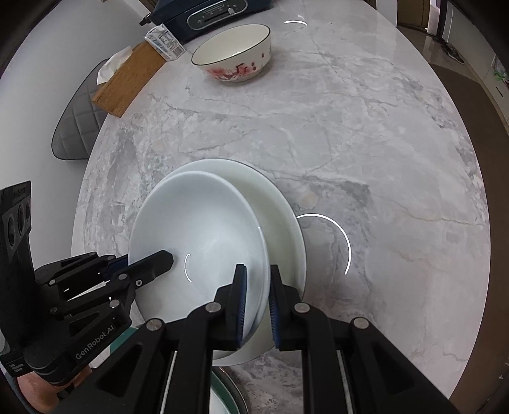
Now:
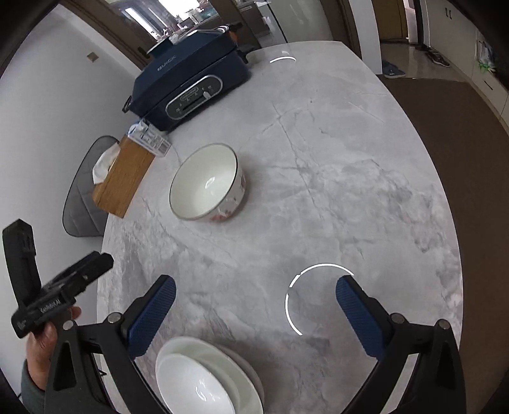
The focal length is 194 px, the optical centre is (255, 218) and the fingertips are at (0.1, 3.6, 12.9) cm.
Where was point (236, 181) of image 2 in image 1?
[269, 40]
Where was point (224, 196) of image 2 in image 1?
[255, 45]
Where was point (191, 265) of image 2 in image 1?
[200, 125]
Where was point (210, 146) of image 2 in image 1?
[242, 26]
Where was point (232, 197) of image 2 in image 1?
[261, 51]
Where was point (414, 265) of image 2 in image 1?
[434, 133]
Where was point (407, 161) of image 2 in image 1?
[416, 70]
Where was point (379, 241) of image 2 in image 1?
[399, 107]
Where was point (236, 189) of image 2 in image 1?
[266, 46]
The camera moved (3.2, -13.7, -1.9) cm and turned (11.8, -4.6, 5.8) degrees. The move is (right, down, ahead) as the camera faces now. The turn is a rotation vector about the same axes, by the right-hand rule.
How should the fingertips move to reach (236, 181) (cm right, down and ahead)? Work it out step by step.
Match in image 1: (269, 40)
Lens distortion: too large to triangulate
Depth ≈ 22.2 cm
Right of the camera = (x - centre x) · depth / focal length = (236 - 255) · 22.2 / 194 = -2.2 cm
Down from the camera = (y - centre y) · depth / focal length = (181 - 218) · 22.2 / 194 = -4.2 cm
From the fingertips = (right, down, depth) - fingertips = (-2.2, -4.2, 22.2) - (0.1, 3.6, 12.9) = (-2.3, -7.8, 9.3) cm
Is that point where the fingertips would close? no
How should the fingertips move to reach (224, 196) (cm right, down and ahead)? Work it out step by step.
Match in image 1: (255, 45)
Lens distortion: too large to triangulate
Depth ≈ 21.5 cm
Right of the camera = (x - centre x) · depth / focal length = (224 - 255) · 21.5 / 194 = -3.4 cm
Down from the camera = (y - centre y) · depth / focal length = (196 - 218) · 21.5 / 194 = -2.4 cm
From the fingertips = (right, down, depth) - fingertips = (-3.4, -2.4, 21.5) - (0.1, 3.6, 12.9) = (-3.5, -6.0, 8.6) cm
Is that point where the fingertips would close? no
